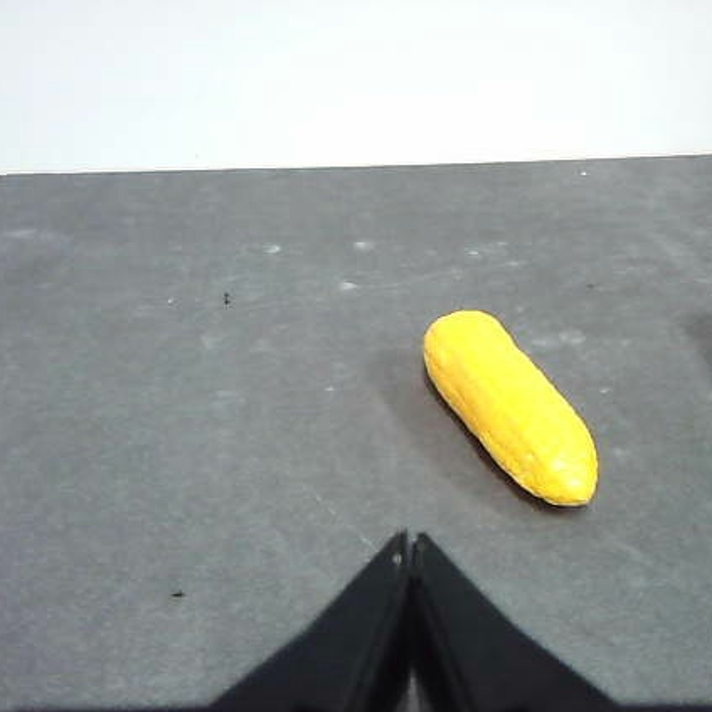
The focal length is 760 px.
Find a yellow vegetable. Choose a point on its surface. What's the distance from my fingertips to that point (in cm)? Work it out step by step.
Where the fingertips would meet: at (409, 559), depth ≈ 13.3 cm
Yellow vegetable: at (485, 377), depth ≈ 33.7 cm
Ahead = object depth - fingertip depth = 33.7 - 13.3 = 20.4 cm
Right of the fingertips ≈ 3.4 cm
Down from the fingertips ≈ -3.9 cm
Straight-line distance = sqrt(ahead^2 + right^2 + down^2) = sqrt(20.4^2 + 3.4^2 + (-3.9)^2) = 21.0 cm
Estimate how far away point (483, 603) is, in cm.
10.1
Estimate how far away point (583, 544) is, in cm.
29.8
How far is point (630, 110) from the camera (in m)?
0.72
